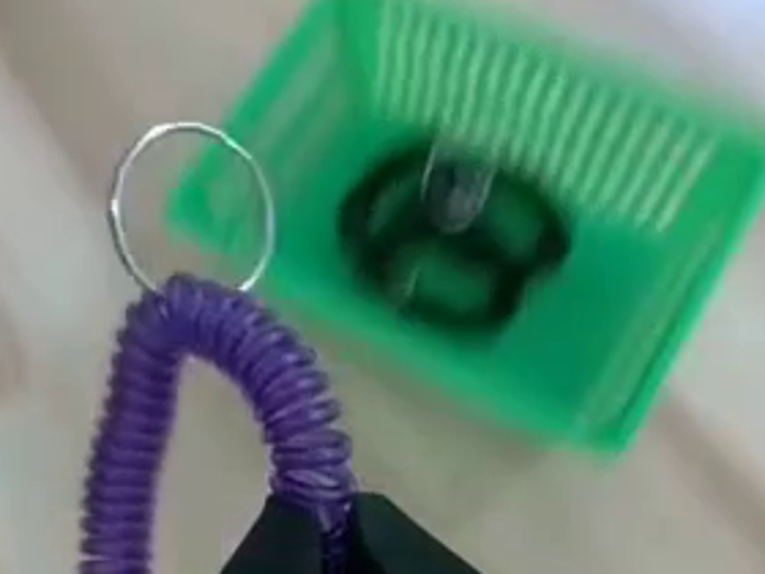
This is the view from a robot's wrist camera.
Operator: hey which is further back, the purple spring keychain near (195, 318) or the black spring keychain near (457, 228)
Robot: The black spring keychain
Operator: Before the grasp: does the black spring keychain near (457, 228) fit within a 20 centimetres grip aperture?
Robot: Yes
